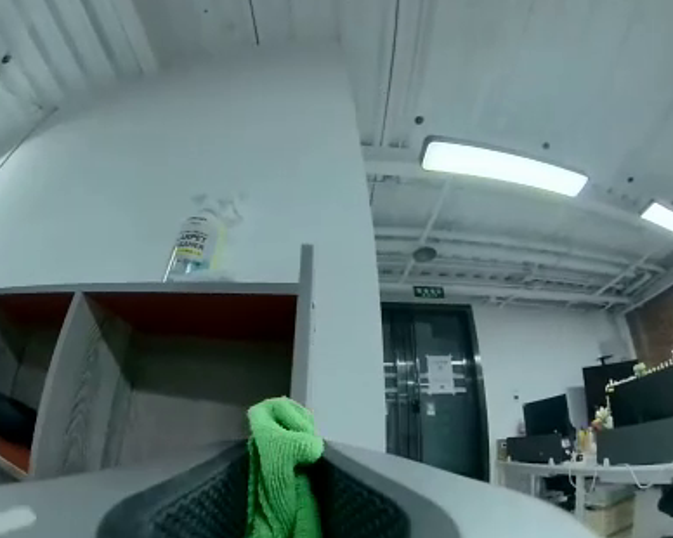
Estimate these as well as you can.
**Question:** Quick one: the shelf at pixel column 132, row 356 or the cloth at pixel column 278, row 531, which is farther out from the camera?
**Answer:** the shelf

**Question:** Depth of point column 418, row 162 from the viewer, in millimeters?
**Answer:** 1746 mm

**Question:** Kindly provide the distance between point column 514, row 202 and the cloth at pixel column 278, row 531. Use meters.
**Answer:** 2.597 m

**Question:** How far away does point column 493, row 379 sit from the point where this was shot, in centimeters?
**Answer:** 279.0 cm

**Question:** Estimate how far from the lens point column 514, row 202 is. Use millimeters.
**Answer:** 2071 mm

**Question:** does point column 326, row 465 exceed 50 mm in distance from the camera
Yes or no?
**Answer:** yes

